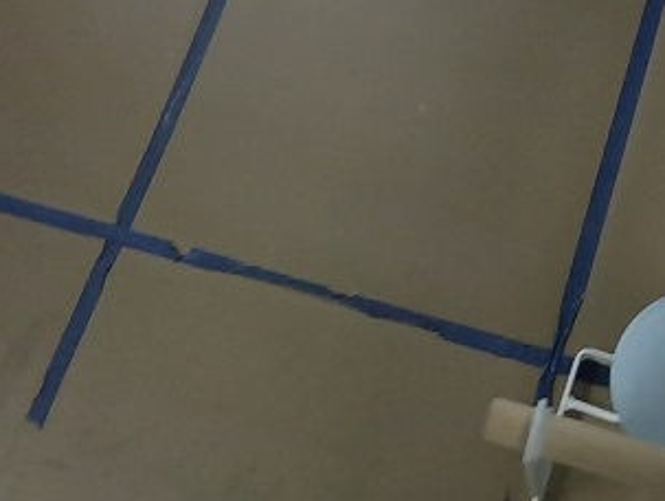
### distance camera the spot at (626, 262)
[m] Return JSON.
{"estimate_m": 0.480}

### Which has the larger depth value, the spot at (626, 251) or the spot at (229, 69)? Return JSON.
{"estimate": "spot at (229, 69)"}

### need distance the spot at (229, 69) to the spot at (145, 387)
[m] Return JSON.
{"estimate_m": 0.175}

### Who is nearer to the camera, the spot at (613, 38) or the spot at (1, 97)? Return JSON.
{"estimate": "spot at (613, 38)"}

